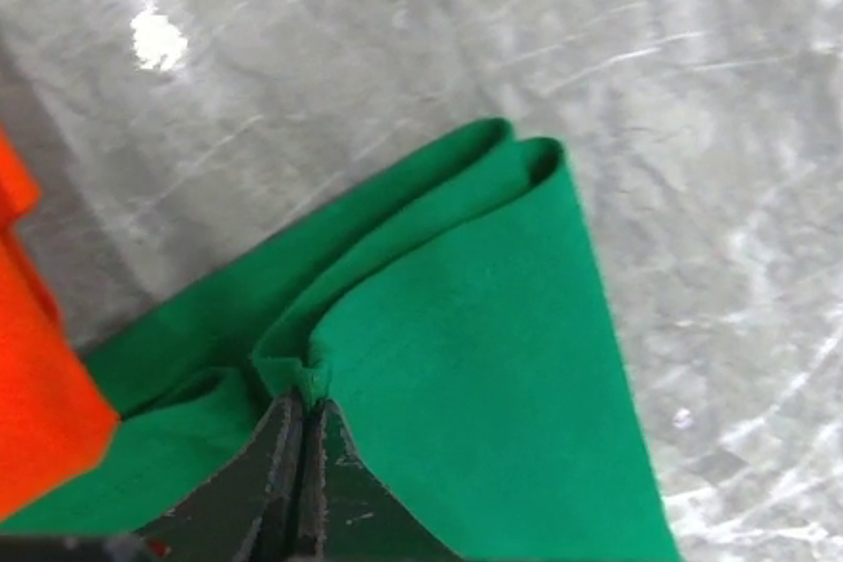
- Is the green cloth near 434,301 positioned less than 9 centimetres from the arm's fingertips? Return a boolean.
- true
